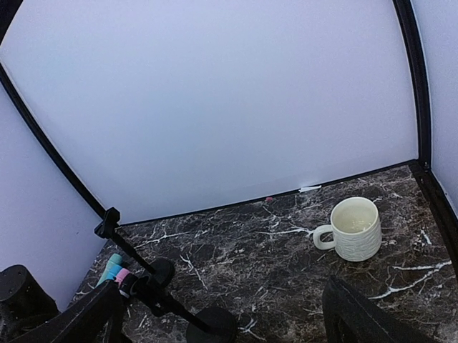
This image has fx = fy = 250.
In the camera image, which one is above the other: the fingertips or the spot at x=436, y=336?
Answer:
the fingertips
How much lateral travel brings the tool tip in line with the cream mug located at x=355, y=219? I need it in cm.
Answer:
right by 25.9
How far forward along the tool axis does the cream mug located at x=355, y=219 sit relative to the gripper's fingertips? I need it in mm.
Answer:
284
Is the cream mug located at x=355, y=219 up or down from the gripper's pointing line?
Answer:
down
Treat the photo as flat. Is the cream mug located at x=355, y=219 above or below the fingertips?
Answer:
above
